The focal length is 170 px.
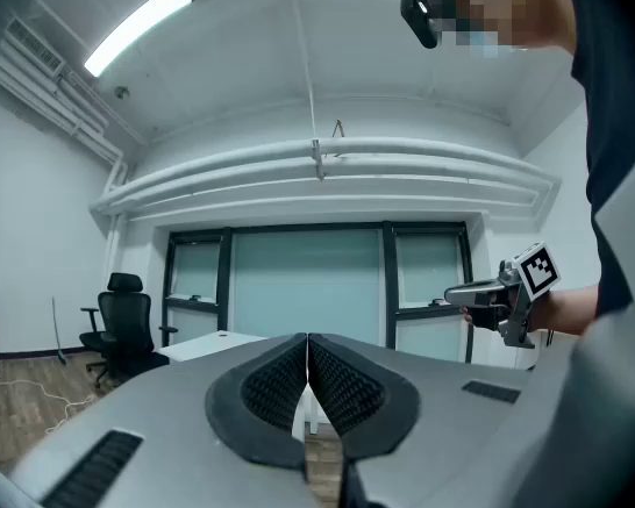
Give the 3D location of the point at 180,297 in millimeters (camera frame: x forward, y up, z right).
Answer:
(1817, -558, -1702)

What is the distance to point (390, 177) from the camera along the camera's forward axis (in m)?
1.362

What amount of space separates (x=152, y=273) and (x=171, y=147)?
178.9 cm

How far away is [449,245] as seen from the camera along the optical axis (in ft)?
5.486

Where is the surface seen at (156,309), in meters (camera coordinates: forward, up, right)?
(1.624, -0.712, -1.961)

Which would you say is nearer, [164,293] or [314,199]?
[314,199]

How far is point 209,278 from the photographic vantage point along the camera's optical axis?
1.833 m

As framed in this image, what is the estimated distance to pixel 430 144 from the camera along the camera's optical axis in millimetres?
937

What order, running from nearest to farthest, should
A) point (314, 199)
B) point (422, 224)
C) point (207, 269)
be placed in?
point (314, 199) → point (422, 224) → point (207, 269)

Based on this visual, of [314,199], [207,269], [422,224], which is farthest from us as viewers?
[207,269]

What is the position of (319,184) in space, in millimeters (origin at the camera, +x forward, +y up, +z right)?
(1442, 602, 19)

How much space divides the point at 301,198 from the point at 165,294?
6.817ft

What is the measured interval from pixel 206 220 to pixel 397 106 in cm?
249.9

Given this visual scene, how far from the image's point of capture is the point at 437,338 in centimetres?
152.9

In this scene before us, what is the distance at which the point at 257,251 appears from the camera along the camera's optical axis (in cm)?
183.9

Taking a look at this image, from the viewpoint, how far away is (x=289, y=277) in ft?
5.796

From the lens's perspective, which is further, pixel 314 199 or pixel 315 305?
pixel 315 305

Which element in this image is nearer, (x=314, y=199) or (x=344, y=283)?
(x=314, y=199)

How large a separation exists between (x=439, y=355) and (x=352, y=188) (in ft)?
6.171

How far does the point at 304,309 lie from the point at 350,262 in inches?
26.09

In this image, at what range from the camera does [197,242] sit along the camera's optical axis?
187.9 centimetres

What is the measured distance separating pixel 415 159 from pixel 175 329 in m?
2.430

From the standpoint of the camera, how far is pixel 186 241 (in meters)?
1.870
